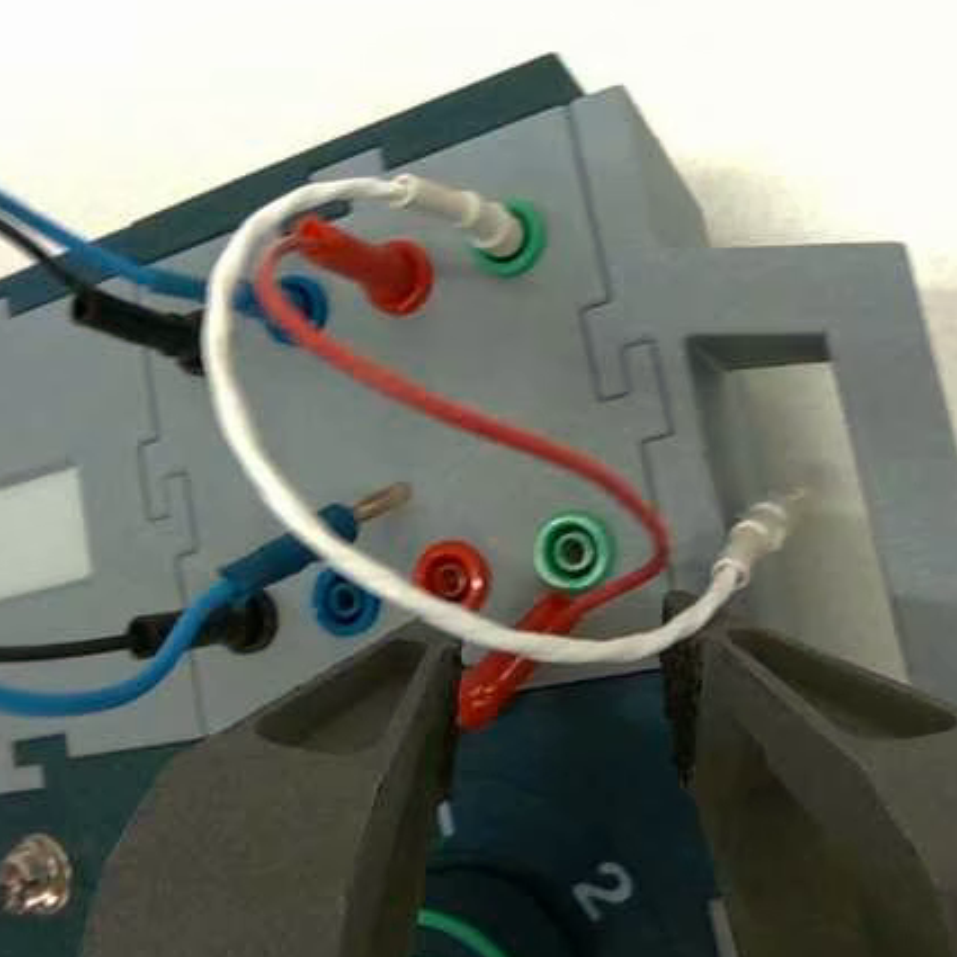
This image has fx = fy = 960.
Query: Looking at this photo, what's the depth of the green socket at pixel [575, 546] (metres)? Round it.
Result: The green socket at pixel [575, 546] sits about 0.16 m away.
